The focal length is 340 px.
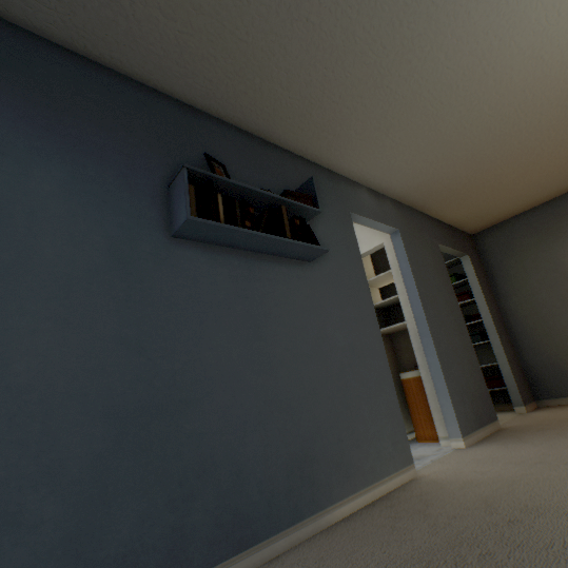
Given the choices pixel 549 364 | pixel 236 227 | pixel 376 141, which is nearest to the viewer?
pixel 236 227

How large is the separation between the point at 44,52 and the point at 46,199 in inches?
32.4

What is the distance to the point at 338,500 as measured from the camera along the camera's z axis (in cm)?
183

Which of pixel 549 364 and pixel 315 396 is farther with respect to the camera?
pixel 549 364

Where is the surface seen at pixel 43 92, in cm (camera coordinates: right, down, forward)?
(-111, -89, 161)

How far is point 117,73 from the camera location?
191cm

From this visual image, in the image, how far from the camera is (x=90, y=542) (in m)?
1.16

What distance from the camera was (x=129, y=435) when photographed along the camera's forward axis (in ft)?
4.37

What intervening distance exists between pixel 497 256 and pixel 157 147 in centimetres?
472

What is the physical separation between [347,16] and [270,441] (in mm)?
2263

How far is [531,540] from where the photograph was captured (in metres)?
1.21

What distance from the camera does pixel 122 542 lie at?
1.21 m

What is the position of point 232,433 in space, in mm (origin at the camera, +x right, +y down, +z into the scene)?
(-236, 696, 1589)

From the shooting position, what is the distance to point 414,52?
6.68 ft

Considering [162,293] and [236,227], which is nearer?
[162,293]

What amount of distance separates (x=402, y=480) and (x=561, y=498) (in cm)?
90

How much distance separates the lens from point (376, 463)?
2097 millimetres

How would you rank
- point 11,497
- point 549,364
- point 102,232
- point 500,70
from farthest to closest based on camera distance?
point 549,364 → point 500,70 → point 102,232 → point 11,497

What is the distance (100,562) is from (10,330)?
33.1 inches

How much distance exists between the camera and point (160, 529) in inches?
50.7

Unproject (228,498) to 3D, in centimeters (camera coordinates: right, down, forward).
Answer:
(-24, 93, 147)

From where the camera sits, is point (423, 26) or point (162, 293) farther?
point (423, 26)

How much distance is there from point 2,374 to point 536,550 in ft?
6.30
